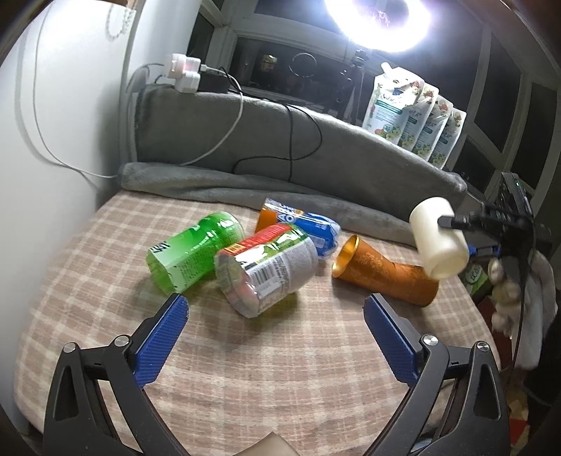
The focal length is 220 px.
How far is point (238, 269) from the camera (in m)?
0.20
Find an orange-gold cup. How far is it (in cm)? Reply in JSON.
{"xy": [361, 265], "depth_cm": 27.5}
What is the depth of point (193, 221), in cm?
33.1
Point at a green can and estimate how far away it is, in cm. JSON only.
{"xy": [180, 260], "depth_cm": 19.6}
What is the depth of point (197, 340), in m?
0.19
